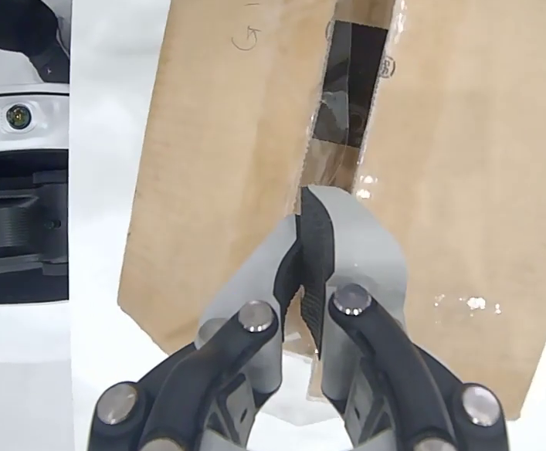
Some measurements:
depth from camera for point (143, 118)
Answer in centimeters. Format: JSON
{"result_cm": 39.8}
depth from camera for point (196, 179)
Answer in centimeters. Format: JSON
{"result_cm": 17.5}
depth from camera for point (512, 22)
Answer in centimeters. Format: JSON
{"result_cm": 13.1}
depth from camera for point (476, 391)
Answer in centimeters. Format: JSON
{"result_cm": 6.8}
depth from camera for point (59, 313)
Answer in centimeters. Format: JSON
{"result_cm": 73.9}
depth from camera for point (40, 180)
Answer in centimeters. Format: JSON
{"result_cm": 80.7}
